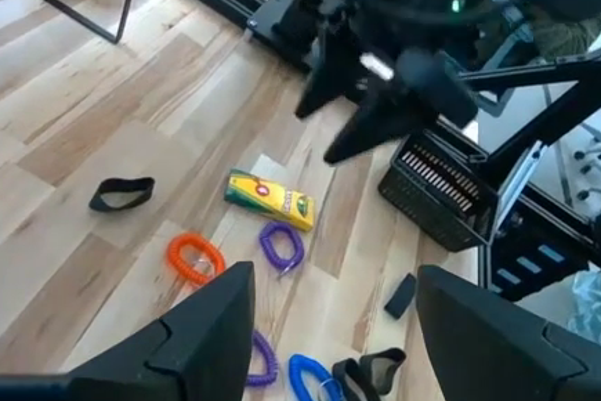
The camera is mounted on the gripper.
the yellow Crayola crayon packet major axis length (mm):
97
